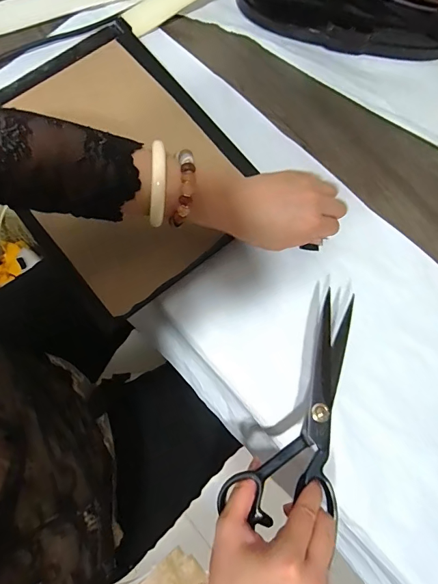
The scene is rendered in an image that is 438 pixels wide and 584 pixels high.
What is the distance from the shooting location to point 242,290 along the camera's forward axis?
1.426 ft

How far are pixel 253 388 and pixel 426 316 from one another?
0.680 feet

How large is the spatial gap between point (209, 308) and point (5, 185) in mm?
231

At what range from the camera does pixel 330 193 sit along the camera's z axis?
1.285ft

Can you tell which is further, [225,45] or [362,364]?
[225,45]

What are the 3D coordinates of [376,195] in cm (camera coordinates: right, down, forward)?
(18.7, -11.5, 46.9)

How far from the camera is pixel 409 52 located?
0.510 meters

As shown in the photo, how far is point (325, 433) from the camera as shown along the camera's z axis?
1.155ft

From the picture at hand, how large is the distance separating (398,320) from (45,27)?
0.575m

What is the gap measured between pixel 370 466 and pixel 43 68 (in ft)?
1.932

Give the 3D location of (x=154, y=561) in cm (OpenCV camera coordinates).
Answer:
(-16.9, 69.5, 100.9)

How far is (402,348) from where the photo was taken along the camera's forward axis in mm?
435

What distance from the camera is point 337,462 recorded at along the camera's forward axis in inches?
16.07

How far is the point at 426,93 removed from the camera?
1.653 feet

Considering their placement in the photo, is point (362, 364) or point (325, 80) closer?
point (362, 364)

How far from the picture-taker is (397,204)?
466 mm

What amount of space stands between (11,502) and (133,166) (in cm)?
26.3

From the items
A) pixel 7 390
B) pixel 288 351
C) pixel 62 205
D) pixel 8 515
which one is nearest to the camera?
pixel 8 515

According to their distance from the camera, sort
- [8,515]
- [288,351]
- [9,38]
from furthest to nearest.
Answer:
[9,38] → [288,351] → [8,515]

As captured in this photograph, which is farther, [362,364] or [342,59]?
[342,59]

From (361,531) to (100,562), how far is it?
26.4 centimetres

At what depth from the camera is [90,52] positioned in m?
0.475

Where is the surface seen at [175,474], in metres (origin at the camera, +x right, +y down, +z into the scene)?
(-0.062, 0.256, 0.547)
